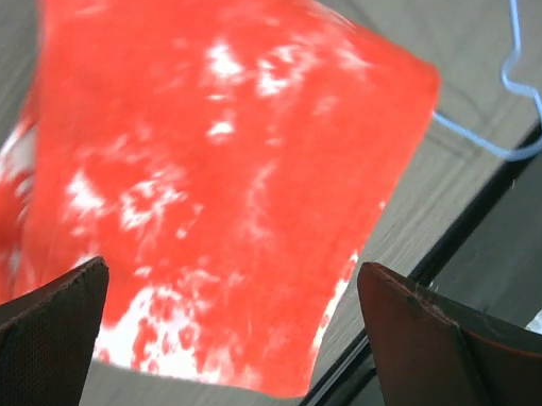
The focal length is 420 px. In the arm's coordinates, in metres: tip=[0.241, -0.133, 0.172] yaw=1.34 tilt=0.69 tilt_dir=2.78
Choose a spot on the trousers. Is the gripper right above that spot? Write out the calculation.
Trousers: at (214, 172)
Spot straight below the gripper: (218, 211)
Offset right in the picture: about -0.003 m
Offset up in the picture: about 0.025 m
Picture right, in the arm's axes = (cos(yaw), sin(yaw)) = (cos(1.34), sin(1.34)) = (0.229, 0.973)
Picture up, in the arm's axes = (-sin(yaw), cos(yaw)) = (-0.973, 0.229)
Move = offset right * picture right + offset up * picture up = -0.003 * (0.229, 0.973) + 0.025 * (-0.973, 0.229) = (-0.025, 0.003) m
New position = tip + move = (0.241, -0.133) + (-0.025, 0.003) = (0.216, -0.130) m
Length of the move = sqrt((-0.025)^2 + 0.003^2) = 0.025 m
Lined up (within 0.02 m)? 0.025 >= 0.02, so no
